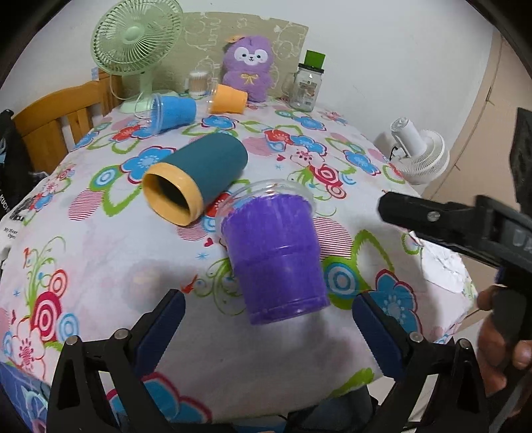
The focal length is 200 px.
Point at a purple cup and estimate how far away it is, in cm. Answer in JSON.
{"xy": [265, 224], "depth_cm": 11.7}
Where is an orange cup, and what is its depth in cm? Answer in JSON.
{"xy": [224, 100], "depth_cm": 35.0}
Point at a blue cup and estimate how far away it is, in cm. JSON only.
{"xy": [170, 112], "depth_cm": 27.1}
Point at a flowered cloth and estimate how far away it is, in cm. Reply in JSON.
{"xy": [93, 259], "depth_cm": 13.8}
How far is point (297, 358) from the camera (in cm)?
12.7
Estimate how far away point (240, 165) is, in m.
0.216
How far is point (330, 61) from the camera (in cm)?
48.5
